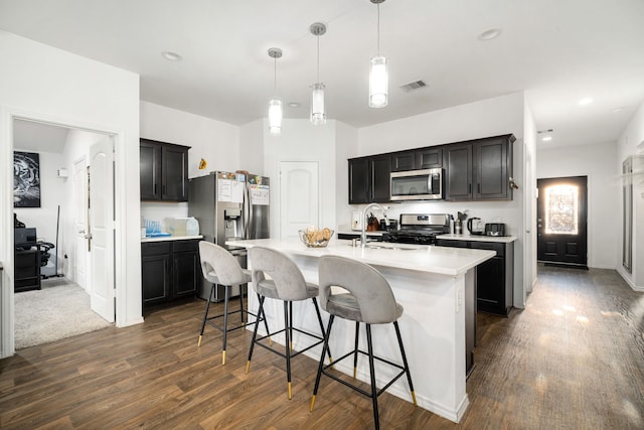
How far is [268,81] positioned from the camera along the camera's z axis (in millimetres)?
3701

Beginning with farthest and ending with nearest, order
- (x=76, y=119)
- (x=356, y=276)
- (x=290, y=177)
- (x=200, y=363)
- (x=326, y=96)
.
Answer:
1. (x=290, y=177)
2. (x=326, y=96)
3. (x=76, y=119)
4. (x=200, y=363)
5. (x=356, y=276)

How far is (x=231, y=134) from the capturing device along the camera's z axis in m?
5.49

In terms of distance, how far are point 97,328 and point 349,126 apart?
4.59 meters

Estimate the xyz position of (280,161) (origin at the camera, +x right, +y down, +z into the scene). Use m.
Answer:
(-0.68, -0.87, 5.04)

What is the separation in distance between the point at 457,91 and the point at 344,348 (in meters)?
3.45

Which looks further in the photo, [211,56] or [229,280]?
[211,56]

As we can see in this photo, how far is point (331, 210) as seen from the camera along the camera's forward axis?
518cm

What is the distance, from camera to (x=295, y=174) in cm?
508

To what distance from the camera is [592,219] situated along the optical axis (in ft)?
22.4

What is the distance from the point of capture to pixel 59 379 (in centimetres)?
232

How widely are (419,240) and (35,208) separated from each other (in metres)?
6.93

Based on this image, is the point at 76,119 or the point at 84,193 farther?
the point at 84,193

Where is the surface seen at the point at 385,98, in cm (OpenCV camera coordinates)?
(44, -80, 211)

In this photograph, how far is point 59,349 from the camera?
110 inches

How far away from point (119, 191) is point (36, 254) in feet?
9.18

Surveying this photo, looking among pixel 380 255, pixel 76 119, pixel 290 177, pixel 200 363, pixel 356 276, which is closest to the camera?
pixel 356 276

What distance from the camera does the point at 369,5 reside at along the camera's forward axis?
92.2 inches

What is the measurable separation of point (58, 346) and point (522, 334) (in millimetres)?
4495

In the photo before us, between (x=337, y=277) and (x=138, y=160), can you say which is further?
(x=138, y=160)

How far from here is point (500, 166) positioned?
12.8ft

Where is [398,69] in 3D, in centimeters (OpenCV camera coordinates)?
(85, -159, 339)

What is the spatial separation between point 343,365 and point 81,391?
6.15 ft
